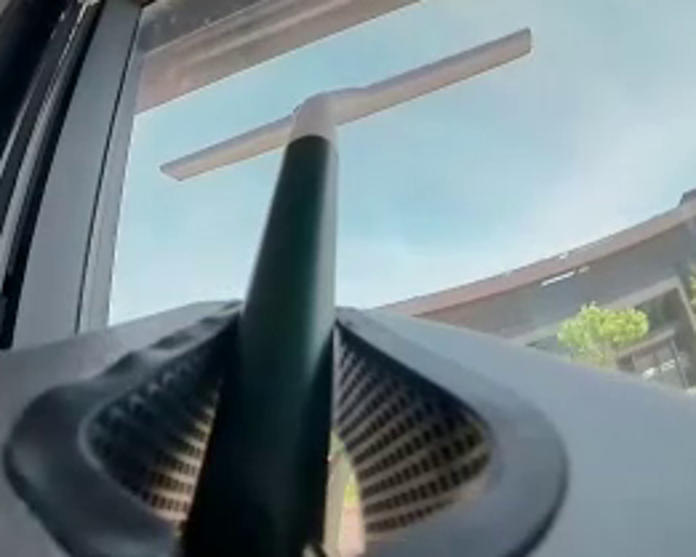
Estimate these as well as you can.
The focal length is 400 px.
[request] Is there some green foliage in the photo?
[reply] Yes, on the right side.
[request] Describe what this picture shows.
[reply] A gripper with two mesh-patterned fingers holds a dark-handled, T-shaped squeegee up in front of a window, with sky and a building outside.
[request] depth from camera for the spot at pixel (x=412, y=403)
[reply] approx. 0.089 metres
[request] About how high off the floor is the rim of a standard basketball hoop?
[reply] About 10 feet (3 metres).
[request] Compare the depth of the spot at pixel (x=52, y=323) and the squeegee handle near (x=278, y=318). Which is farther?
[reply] the spot at pixel (x=52, y=323)
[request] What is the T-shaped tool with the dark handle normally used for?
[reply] A tool like this is normally used to wipe water off windows and other smooth surfaces.
